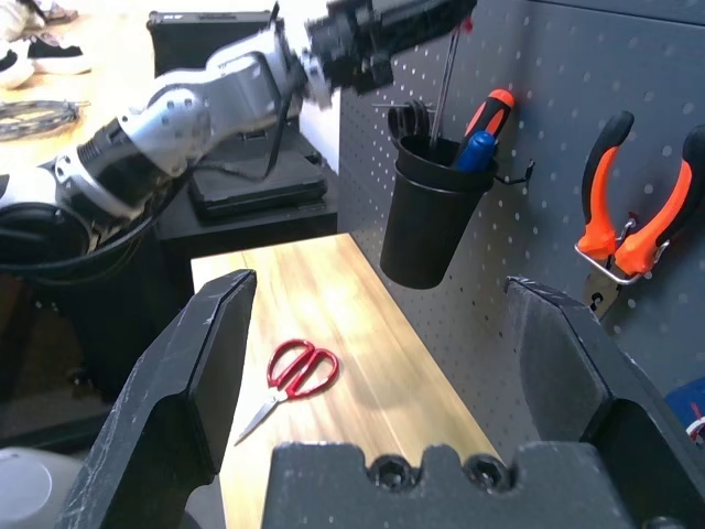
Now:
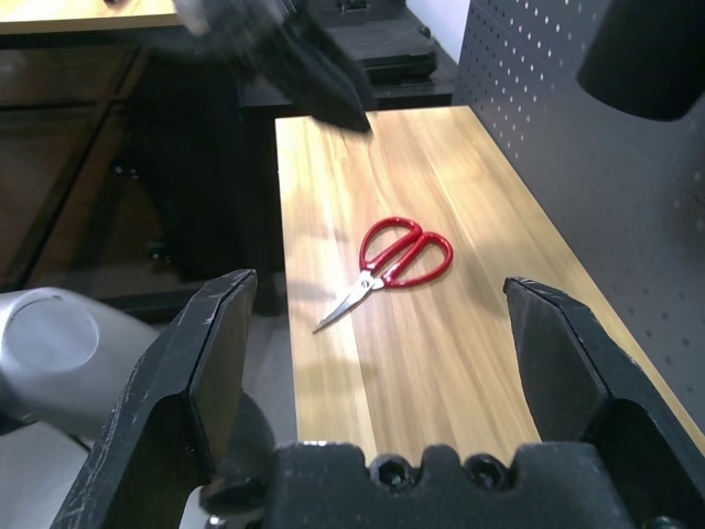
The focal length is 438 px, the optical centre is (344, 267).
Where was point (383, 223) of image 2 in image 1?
[285, 345]
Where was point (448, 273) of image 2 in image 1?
[336, 380]
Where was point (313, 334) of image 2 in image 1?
[234, 447]
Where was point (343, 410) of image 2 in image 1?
[259, 506]
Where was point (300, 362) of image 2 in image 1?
[225, 474]
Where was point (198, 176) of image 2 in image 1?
[120, 304]
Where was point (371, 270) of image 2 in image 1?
[277, 386]
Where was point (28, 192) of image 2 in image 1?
out of view
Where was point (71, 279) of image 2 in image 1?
out of view
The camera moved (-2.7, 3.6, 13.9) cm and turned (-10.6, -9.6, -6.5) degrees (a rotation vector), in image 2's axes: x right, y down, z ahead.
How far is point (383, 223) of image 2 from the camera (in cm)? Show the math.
In image 1: (285, 345)
Lens distortion: small
Corrected for the turn = (285, 345) rotated by (10.6, 9.6, 6.5) degrees = (355, 260)
Parallax in y = 260 - 223 = 37 px
Pixels from centre = 260 - 267 = -7 px
Depth = (focal length · move down - pixels from centre · move ahead) / parallax = (438 · 3.6 - (-7) · 13.9) / 37 = (1576.8 - (-97.3)) / 37 = 1674.1 / 37 = 45.2 cm
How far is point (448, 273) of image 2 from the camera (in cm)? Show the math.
In image 1: (336, 380)
Lens distortion: small
Corrected for the turn = (336, 380) rotated by (10.6, 9.6, 6.5) degrees = (401, 300)
Parallax in x = 401 - 448 = -47 px
Pixels from centre = 401 - 344 = 57 px
Depth = (focal length · move right - pixels from centre · move ahead) / parallax = (438 · (-2.7) - 57 · 13.9) / (-47) = (-1182.6 - 792.3) / (-47) = -1974.9 / (-47) = 42.0 cm
